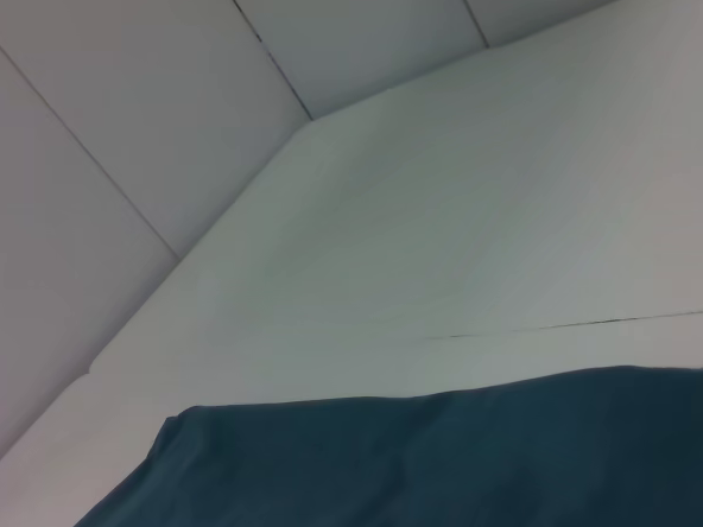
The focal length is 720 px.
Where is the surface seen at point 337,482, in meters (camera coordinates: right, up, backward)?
(-0.009, -0.141, -0.463)

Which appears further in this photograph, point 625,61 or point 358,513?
point 625,61

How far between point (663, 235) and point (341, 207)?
1.421 feet

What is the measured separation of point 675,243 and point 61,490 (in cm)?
58.2

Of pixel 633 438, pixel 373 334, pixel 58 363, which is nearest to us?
pixel 633 438

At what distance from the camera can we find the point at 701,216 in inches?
18.37

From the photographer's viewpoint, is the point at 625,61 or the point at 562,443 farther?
the point at 625,61

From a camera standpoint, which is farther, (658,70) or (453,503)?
(658,70)

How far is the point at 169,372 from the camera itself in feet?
2.500

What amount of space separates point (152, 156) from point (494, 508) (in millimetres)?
801

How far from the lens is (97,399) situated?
818 millimetres

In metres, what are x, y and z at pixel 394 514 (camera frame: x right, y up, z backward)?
(0.025, -0.144, -0.414)

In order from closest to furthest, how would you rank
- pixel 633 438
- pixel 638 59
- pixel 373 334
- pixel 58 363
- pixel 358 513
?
1. pixel 633 438
2. pixel 358 513
3. pixel 373 334
4. pixel 638 59
5. pixel 58 363

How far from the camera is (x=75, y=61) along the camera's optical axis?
956 millimetres

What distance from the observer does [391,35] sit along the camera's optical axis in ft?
3.434

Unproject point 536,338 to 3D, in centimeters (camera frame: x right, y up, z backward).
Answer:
(11.9, -4.9, -46.3)

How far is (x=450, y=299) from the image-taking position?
1.829 feet

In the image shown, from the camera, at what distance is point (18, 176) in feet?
2.949

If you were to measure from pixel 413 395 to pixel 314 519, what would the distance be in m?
0.103

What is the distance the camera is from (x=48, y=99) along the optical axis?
3.050 feet

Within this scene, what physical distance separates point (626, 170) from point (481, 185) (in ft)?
0.496

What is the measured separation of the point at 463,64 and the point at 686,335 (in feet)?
2.234

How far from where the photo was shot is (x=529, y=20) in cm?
93.3
